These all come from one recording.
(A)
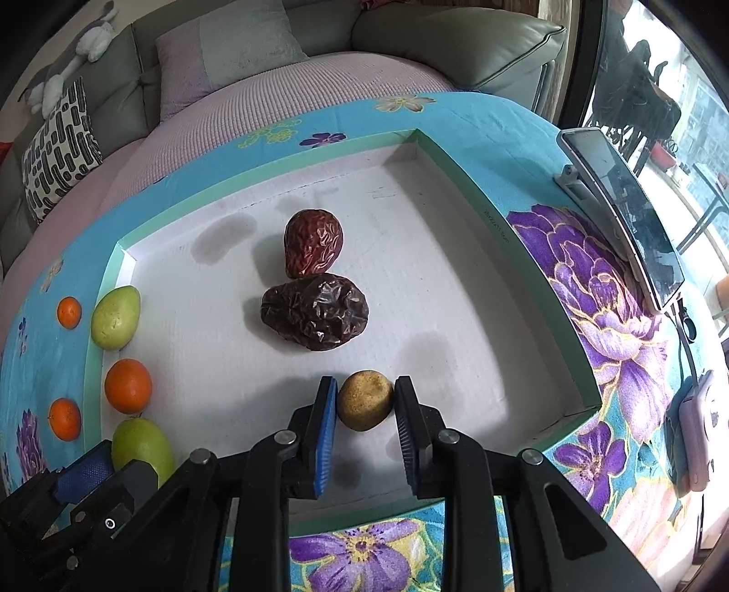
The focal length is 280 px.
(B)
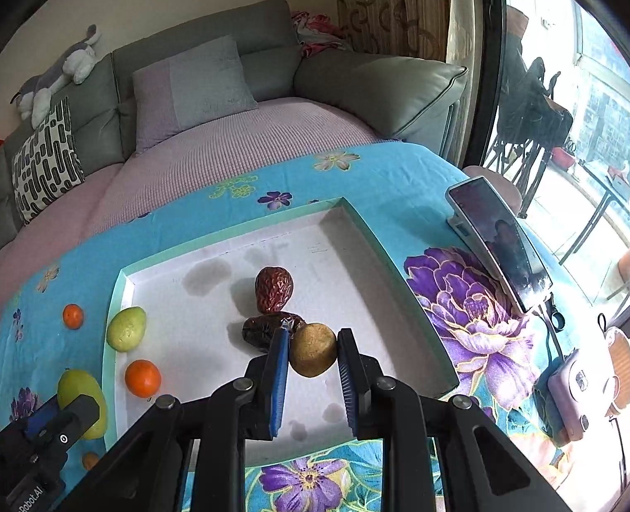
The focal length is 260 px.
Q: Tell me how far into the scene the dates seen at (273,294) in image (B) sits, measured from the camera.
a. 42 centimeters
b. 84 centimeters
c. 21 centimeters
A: c
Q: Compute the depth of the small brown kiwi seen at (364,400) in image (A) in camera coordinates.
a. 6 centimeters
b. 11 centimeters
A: b
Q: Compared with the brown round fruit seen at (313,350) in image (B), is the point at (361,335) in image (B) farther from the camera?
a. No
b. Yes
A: b
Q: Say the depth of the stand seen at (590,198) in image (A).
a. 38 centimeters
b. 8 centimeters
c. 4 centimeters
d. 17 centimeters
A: d
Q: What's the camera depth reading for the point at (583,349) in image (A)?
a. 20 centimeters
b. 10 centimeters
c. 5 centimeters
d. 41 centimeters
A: b
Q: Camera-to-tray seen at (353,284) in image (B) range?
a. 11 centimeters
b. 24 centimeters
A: b
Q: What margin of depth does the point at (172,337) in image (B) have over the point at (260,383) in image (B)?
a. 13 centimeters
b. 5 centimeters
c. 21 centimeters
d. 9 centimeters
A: a
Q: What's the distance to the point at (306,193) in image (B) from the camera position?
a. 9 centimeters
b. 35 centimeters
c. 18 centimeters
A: b
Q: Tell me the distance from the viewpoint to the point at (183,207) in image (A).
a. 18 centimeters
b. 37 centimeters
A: a
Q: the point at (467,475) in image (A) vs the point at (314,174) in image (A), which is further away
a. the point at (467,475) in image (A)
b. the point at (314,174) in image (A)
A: b
